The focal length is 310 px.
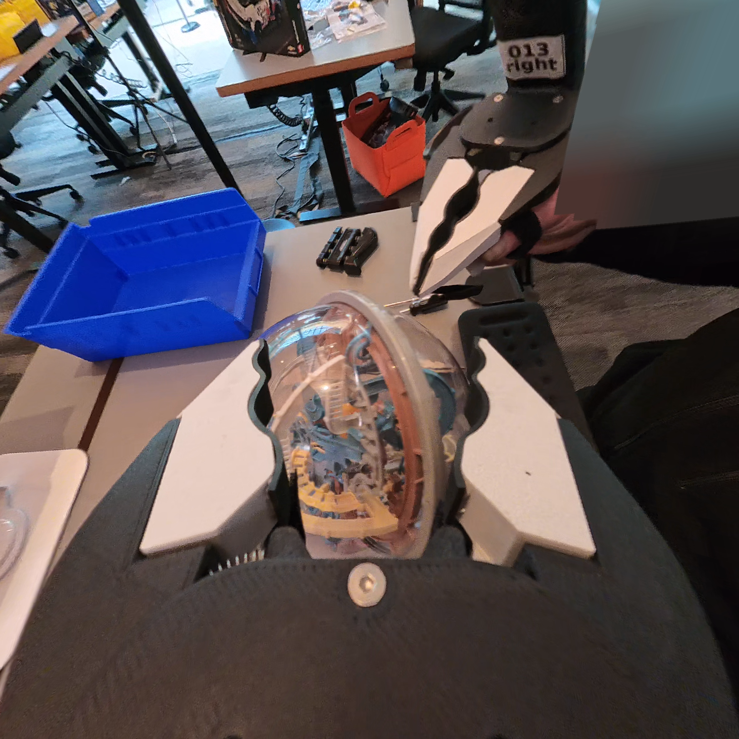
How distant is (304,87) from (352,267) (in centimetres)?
123.8

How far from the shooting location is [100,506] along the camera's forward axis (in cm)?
6.5

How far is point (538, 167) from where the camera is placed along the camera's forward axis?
0.193 meters

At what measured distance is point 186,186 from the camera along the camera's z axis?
2.170 metres

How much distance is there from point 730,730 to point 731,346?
29.5cm

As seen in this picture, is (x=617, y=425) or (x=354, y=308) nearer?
(x=354, y=308)

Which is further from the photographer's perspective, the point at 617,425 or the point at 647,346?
the point at 647,346

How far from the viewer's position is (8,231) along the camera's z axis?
6.980ft

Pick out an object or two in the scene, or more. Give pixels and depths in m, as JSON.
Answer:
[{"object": "blue plastic bin", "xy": [140, 280], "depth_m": 0.551}, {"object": "grey table", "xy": [192, 383], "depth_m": 0.429}]

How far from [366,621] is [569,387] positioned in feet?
1.127

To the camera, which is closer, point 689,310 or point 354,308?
point 354,308

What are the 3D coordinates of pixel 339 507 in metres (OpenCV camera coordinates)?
(-0.016, 0.071, 0.160)

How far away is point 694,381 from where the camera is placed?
0.240 meters

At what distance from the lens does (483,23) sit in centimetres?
143.6

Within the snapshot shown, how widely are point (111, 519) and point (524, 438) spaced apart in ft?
0.310

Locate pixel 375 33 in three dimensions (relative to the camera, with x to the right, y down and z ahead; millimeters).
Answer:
(21, -1267, 1169)

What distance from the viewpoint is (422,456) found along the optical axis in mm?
135

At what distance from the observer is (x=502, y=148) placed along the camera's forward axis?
0.676 ft
